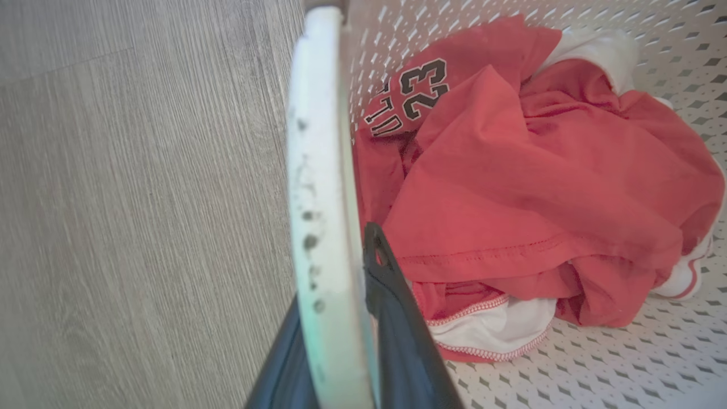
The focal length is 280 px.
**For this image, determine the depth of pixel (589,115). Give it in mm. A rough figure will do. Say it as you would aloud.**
One hundred sixty-seven millimetres.

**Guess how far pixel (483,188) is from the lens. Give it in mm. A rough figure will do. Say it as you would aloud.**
One hundred forty millimetres.

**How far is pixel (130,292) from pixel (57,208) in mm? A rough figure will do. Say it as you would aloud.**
Ninety-eight millimetres.

